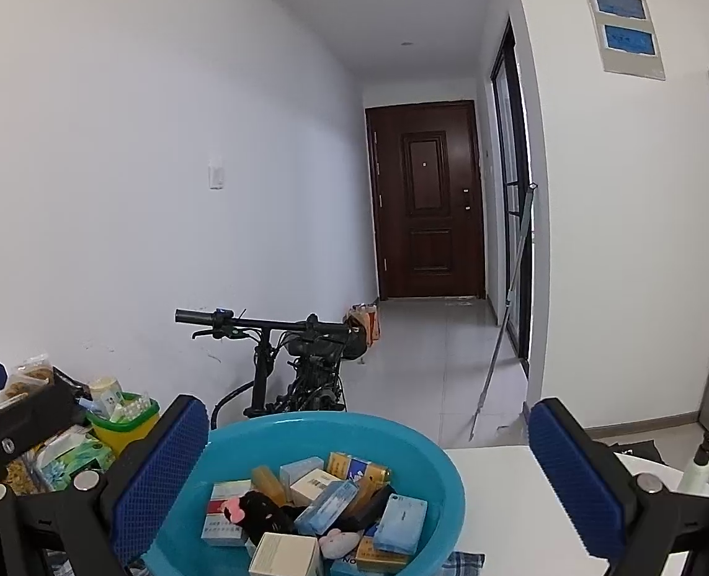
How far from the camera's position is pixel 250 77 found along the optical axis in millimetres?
1577

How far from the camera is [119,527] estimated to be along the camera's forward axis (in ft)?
0.19

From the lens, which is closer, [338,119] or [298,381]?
[298,381]

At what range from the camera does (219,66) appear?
1318mm

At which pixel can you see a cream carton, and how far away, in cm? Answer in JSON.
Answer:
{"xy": [285, 567], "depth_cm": 27.9}

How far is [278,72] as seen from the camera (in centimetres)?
185.1

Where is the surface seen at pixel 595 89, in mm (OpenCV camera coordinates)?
(959, -800, 1150)

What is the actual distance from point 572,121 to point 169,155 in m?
1.49

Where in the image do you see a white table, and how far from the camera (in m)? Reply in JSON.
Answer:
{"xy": [522, 495], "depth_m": 0.415}

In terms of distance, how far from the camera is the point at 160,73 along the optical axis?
3.267 feet

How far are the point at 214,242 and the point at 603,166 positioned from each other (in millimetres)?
1556

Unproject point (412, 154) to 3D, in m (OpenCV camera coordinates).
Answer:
(0.619, -1.443, 3.938)

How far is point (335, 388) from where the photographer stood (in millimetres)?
1734

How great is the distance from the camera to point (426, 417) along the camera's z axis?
194.0 cm

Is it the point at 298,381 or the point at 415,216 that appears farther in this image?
the point at 415,216

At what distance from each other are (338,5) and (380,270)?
2.90 metres

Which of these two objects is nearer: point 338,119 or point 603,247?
point 603,247

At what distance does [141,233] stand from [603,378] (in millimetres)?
1875

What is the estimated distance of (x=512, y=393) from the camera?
204.7 cm

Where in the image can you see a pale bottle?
(699, 464)

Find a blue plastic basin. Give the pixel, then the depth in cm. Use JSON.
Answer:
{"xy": [181, 557], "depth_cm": 29.1}
